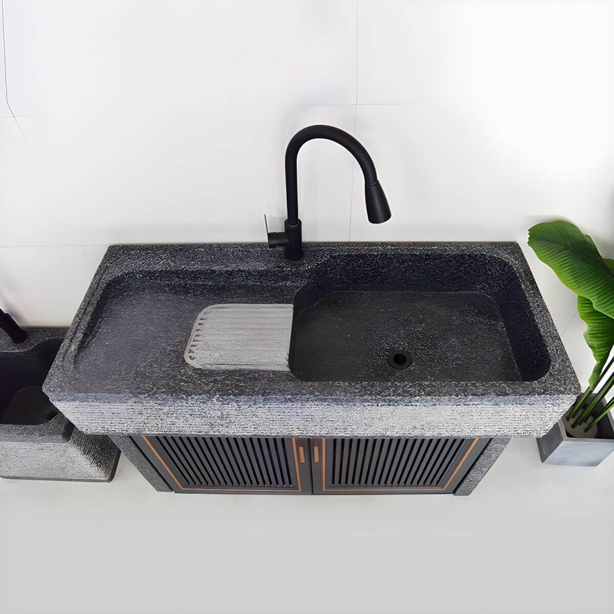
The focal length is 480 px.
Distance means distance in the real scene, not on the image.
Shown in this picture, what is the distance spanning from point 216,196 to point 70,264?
533 mm

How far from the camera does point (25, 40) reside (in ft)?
3.30

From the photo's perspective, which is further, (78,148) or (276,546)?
(276,546)

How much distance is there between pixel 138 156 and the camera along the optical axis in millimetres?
1188

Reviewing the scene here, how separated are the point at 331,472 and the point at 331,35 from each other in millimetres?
1198

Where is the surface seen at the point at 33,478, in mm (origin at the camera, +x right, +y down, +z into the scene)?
(-980, 613, 1705)

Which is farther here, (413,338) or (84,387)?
(413,338)

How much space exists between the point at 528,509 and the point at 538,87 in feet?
4.39

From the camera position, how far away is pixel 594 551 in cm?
154

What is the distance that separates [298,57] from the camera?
103 cm

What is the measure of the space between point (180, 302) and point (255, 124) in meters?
0.54

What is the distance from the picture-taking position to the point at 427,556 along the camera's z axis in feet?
5.05

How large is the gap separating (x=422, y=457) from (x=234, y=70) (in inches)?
45.3

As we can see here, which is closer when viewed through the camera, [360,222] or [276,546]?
[360,222]

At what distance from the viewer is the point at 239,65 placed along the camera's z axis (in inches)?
41.1

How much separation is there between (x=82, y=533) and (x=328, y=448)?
92cm

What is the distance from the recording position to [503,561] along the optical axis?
1.53 meters

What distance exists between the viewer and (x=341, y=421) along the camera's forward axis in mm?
1129

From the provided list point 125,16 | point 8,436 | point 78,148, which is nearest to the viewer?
point 125,16

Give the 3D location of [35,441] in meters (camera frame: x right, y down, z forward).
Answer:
(-0.83, 0.41, 1.46)

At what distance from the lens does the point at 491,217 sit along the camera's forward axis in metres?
1.31

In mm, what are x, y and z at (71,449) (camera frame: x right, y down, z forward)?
(-735, 445, 1484)

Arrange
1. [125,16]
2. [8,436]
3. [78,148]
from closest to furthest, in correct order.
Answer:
[125,16] < [78,148] < [8,436]
